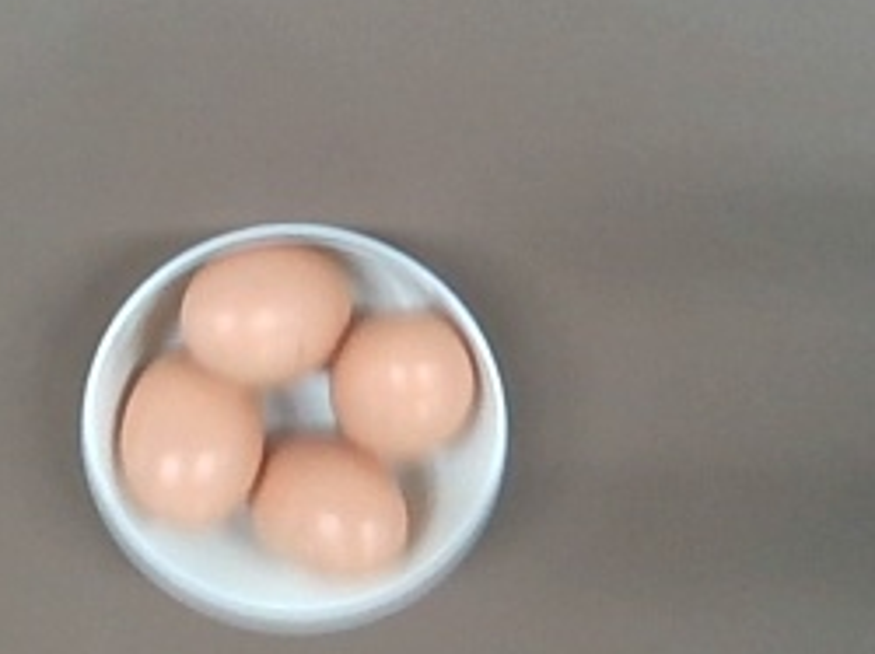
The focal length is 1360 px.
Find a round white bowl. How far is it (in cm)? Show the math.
Pixel: (218, 571)
Edges: (82, 428), (505, 428)
Size in the image = 505 - 82 = 423 px
Real size: about 12.2 cm
Depth = focal length * real size / size in the image = 1360 * 12.2 / 423 = 39.2 cm
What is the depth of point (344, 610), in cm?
40.4
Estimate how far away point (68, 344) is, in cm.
42.4
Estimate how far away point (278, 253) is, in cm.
37.4
